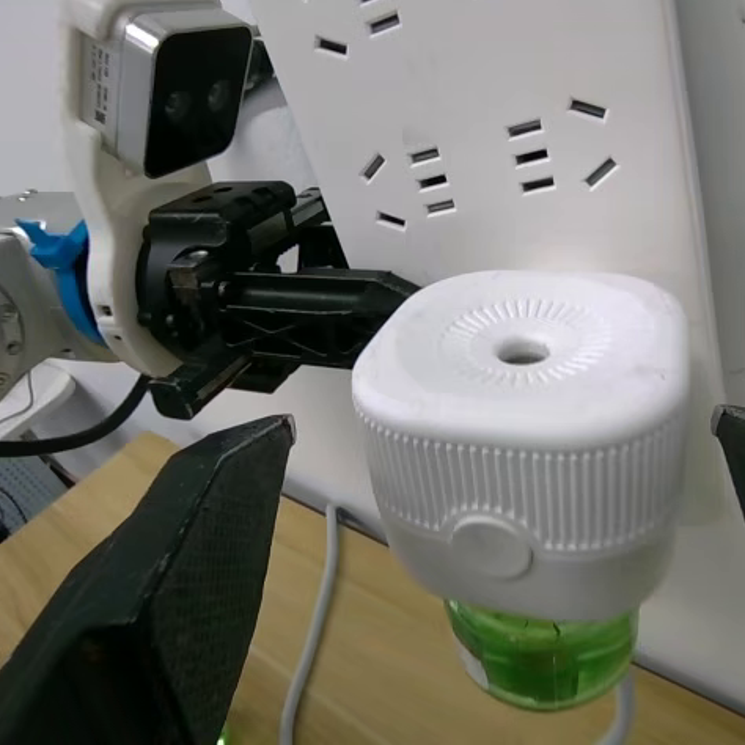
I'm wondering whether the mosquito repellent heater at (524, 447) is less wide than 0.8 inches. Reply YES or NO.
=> NO.
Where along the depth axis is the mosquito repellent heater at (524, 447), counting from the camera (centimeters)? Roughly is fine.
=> 9 centimeters.
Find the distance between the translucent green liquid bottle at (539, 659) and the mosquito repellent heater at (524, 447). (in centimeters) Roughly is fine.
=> 6 centimeters.
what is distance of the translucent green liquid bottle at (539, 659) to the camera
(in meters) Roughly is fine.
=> 0.12 meters.
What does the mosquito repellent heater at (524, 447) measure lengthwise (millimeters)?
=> 95 millimeters.
